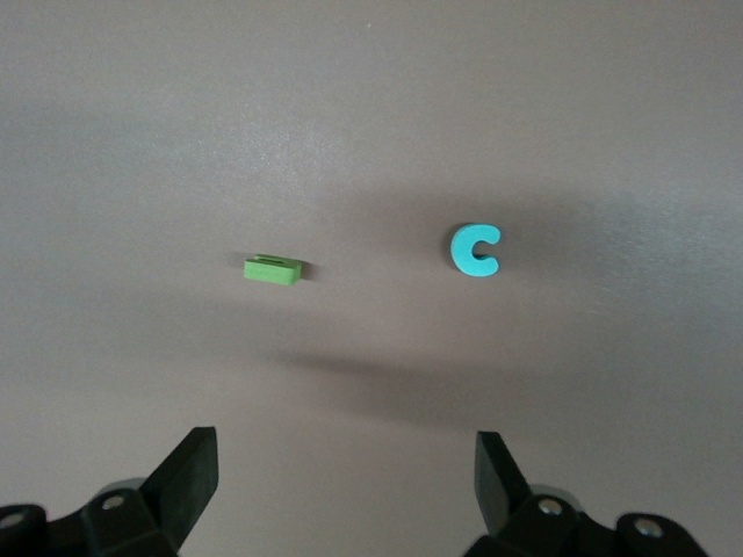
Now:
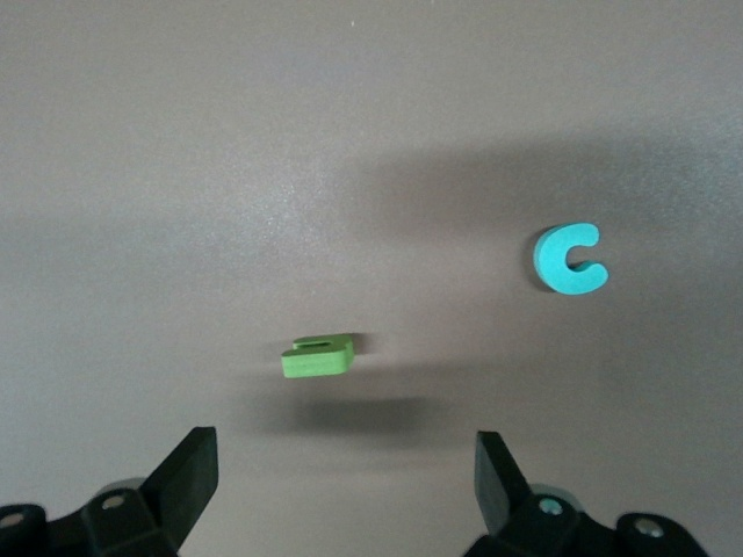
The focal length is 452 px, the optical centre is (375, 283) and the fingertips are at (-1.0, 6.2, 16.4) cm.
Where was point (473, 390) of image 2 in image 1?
[382, 327]
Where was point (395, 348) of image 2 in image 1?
[332, 281]
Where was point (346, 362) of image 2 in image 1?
[293, 278]
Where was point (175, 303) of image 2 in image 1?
[168, 199]
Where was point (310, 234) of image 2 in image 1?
[291, 176]
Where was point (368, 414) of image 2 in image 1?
[299, 324]
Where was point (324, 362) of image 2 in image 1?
[276, 273]
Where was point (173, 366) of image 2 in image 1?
[152, 248]
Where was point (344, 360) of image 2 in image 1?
[292, 276]
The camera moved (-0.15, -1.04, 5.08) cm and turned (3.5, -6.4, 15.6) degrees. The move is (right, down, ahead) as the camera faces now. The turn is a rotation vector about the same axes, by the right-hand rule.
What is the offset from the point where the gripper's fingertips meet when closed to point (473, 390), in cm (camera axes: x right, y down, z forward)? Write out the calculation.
Same point in image 1: (382, 327)
Lens distortion: small
Without the rotation = (382, 327) rotated by (-3.5, 6.4, -15.6) degrees = (448, 345)
Disparity in y = 345 - 390 = -45 px
Pixels from centre = 345 - 283 = 62 px
Depth = (focal length * move down - pixels from centre * move ahead) / disparity = (452 * (-1.04) - 62 * 5.08) / (-45) = (-470.08 - 314.96) / (-45) = -785.04 / (-45) = 17.4 cm
Right of the camera = (x - centre x) * depth / focal length = (473 - 375) * 17.4 / 452 = 3.8 cm
Down from the camera = (y - centre y) * depth / focal length = (390 - 283) * 17.4 / 452 = 4.1 cm
From the fingertips = (right, down, depth) - fingertips = (3.8, 4.1, 17.4) - (-1.0, 6.2, 16.4) = (4.8, -2.1, 1.0) cm
Between the fingers? no
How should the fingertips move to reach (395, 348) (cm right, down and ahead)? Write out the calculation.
Same point in image 1: (332, 281)
Lens distortion: small
Without the rotation = (332, 281) rotated by (-3.5, 6.4, -15.6) degrees = (387, 313)
Disparity in y = 313 - 348 = -35 px
Pixels from centre = 313 - 283 = 30 px
Depth = (focal length * move down - pixels from centre * move ahead) / disparity = (452 * (-1.04) - 30 * 5.08) / (-35) = (-470.08 - 152.4) / (-35) = -622.48 / (-35) = 17.8 cm
Right of the camera = (x - centre x) * depth / focal length = (395 - 375) * 17.8 / 452 = 0.8 cm
Down from the camera = (y - centre y) * depth / focal length = (348 - 283) * 17.8 / 452 = 2.6 cm
From the fingertips = (right, down, depth) - fingertips = (0.8, 2.6, 17.8) - (-1.0, 6.2, 16.4) = (1.8, -3.6, 1.4) cm
Between the fingers? no
